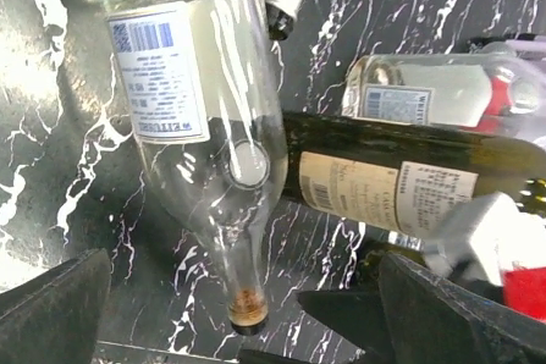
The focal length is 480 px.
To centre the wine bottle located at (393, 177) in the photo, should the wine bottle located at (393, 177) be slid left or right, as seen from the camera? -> left
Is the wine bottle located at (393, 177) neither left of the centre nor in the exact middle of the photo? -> yes
